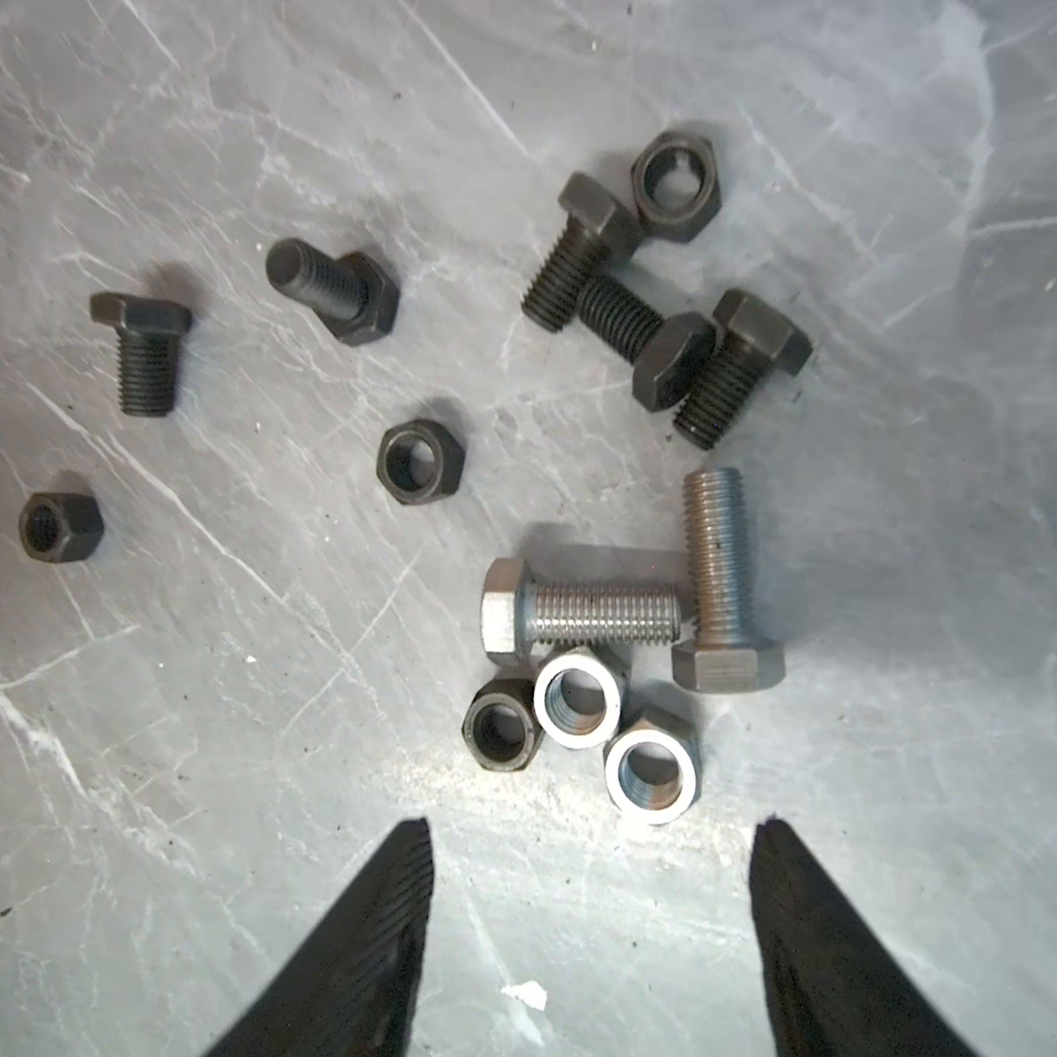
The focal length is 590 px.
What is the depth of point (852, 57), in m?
0.146
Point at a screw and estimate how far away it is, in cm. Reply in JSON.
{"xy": [665, 346], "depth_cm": 13.6}
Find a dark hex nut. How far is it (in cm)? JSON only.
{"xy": [676, 148], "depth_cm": 14.5}
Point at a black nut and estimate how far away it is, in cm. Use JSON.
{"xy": [418, 478], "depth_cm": 17.4}
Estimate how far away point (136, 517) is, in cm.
20.0
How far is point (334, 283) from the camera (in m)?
0.154
